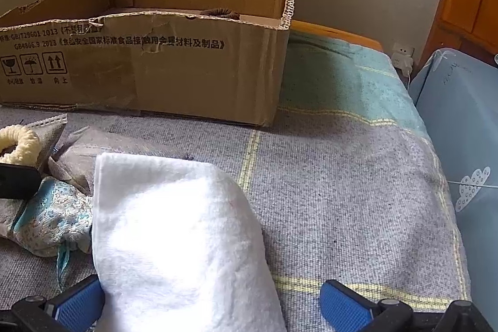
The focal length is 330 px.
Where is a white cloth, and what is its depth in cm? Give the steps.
Location: (180, 250)
Edge pixels: (95, 267), (267, 267)
Span in pixels = 267 - 95 = 172 px
Actual span ≈ 6.8 cm
Distance = focal length · actual span / span in pixels = 330 · 6.8 / 172 = 13.0 cm
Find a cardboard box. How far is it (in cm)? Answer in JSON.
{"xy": [123, 40], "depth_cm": 18.9}
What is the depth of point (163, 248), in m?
0.121
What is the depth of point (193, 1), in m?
0.373
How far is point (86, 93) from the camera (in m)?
0.227
